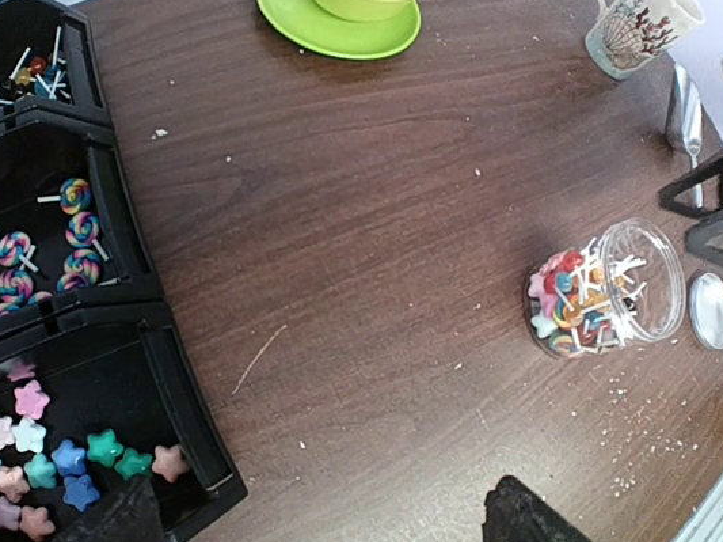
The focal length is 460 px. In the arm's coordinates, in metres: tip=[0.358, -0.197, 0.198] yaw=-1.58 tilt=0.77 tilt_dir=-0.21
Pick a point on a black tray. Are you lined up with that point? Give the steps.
Black tray: pixel (114, 370)
Going straight down, the gripper lands at: (264, 449)
Offset right in the picture ~ -0.095 m
Offset up in the picture ~ 0.042 m
Picture right, in the arm's axes = (cos(yaw), sin(yaw)) = (cos(-1.58), sin(-1.58)) = (-0.009, -1.000)
Picture up, in the arm's axes = (-sin(yaw), cos(yaw)) = (1.000, -0.009)
Move = offset right * picture right + offset up * picture up = -0.095 * (-0.009, -1.000) + 0.042 * (1.000, -0.009) = (0.043, 0.095) m
New position = tip + move = (0.358, -0.197) + (0.043, 0.095) = (0.401, -0.102) m
Distance to move = sqrt(0.043**2 + 0.095**2) = 0.104 m
Lined up (within 0.02 m)? 0.104 >= 0.02, so no
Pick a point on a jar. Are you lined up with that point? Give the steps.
Jar: pixel (607, 295)
Going straight down, the gripper lands at: (264, 449)
Offset right in the picture ~ 0.203 m
Offset up in the picture ~ 0.087 m
Picture right, in the arm's axes = (cos(yaw), sin(yaw)) = (cos(-1.58), sin(-1.58)) = (-0.009, -1.000)
Picture up, in the arm's axes = (-sin(yaw), cos(yaw)) = (1.000, -0.009)
Move = offset right * picture right + offset up * picture up = 0.203 * (-0.009, -1.000) + 0.087 * (1.000, -0.009) = (0.085, -0.204) m
New position = tip + move = (0.358, -0.197) + (0.085, -0.204) = (0.443, -0.401) m
Distance to move = sqrt(0.085**2 + (-0.204)**2) = 0.221 m
Lined up (within 0.02 m)? 0.221 >= 0.02, so no
